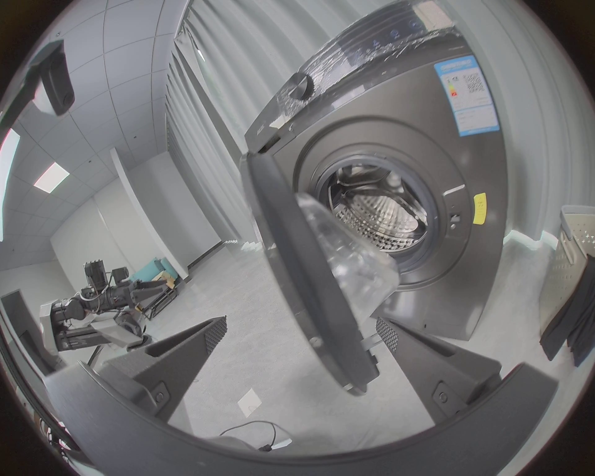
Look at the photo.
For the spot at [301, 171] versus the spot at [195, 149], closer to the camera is the spot at [301, 171].
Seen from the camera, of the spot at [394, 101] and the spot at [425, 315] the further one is the spot at [425, 315].
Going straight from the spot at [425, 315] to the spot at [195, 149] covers 245.5 cm.
